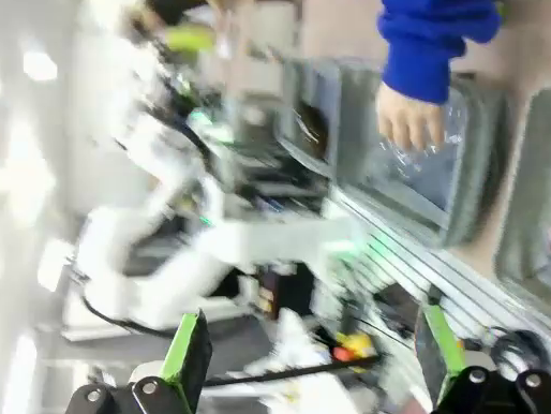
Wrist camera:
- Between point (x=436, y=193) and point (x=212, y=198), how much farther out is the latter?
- ~2.13m
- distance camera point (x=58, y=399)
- ~2.61m
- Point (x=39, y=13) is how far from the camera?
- ~3.15m
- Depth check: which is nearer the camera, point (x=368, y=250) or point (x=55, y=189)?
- point (x=368, y=250)
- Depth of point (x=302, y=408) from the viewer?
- ~1.14m
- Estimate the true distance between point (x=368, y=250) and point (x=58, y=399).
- ~3.01m
